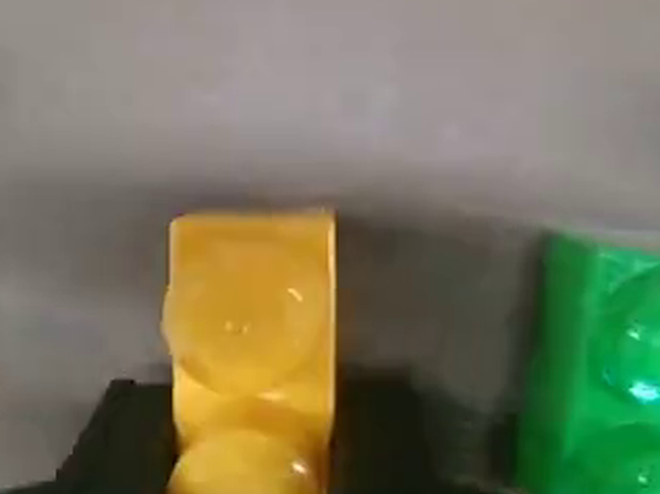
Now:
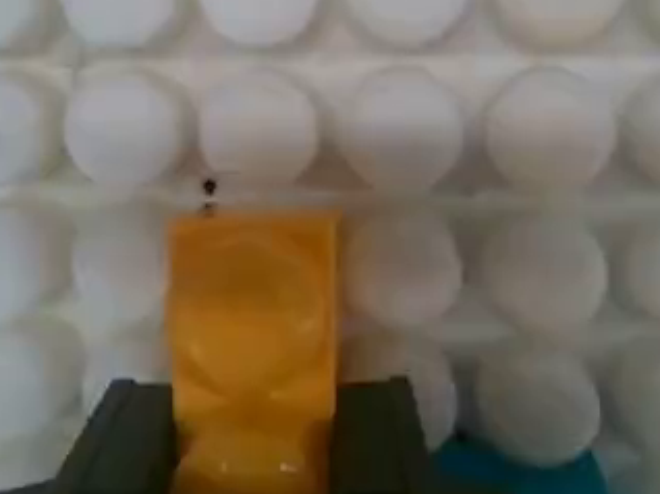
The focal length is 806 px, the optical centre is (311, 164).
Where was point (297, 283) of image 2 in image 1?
moved
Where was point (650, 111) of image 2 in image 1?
out of view
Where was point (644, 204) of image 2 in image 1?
out of view
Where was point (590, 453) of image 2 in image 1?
out of view
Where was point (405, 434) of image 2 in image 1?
on the gripper
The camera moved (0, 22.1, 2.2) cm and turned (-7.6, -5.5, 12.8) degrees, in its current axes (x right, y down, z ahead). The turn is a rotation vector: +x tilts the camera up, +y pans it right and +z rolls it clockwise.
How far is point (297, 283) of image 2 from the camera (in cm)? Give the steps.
In image 1: it moved, so can't triangulate
Depth ≈ 12.6 cm
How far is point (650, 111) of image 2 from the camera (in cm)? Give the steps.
In image 1: out of view, so can't triangulate
Depth ≈ 16.8 cm
